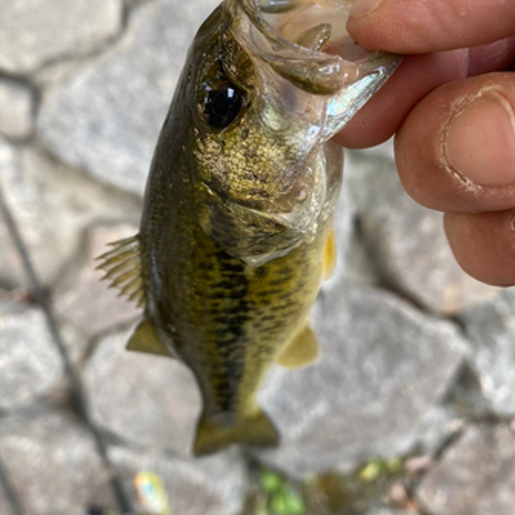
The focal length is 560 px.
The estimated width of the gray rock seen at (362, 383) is one hundred seventy-four millimetres.
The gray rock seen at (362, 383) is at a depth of five hundred seventy-four millimetres.
